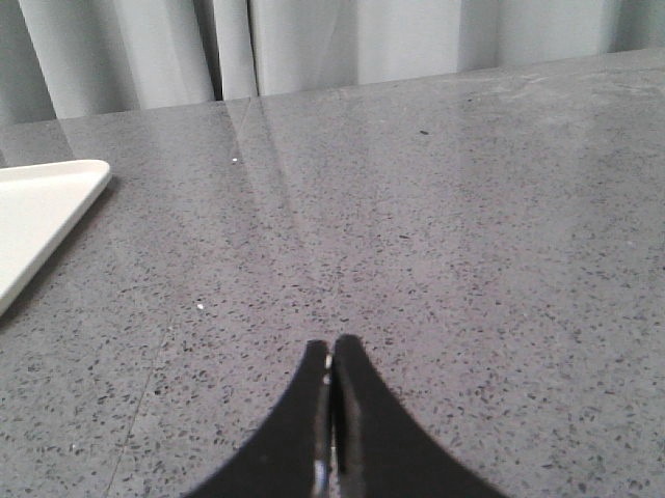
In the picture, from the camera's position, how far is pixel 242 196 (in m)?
0.365

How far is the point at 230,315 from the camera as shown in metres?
0.246

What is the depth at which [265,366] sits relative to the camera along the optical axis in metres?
0.214

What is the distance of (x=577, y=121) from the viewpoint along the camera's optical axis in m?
0.418

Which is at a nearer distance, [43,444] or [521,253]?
[43,444]

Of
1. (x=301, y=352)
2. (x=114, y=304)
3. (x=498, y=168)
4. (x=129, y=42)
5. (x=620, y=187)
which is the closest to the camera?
(x=301, y=352)

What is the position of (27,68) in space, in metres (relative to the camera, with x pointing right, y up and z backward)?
(-0.352, 0.196, -0.601)

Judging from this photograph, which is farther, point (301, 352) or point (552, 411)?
point (301, 352)

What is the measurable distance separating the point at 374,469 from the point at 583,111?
0.445 metres

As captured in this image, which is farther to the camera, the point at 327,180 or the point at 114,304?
the point at 327,180

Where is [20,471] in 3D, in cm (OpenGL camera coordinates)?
(-10.9, -8.3, -18.2)

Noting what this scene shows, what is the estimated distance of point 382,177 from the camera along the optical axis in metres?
0.365

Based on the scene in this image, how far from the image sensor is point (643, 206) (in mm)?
292

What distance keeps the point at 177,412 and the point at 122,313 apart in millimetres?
80

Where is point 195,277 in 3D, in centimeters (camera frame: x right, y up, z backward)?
(-7.3, -2.2, -27.9)

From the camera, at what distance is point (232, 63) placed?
1.907 ft

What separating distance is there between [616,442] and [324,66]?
0.528 metres

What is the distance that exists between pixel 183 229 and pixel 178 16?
12.96 inches

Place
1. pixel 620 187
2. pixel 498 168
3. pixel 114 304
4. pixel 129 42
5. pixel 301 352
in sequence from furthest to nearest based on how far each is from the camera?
pixel 129 42 → pixel 498 168 → pixel 620 187 → pixel 114 304 → pixel 301 352

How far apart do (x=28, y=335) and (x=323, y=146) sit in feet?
0.866

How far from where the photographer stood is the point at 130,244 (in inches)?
12.57

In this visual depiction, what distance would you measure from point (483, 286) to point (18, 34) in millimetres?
599

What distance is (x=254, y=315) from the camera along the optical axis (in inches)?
9.62
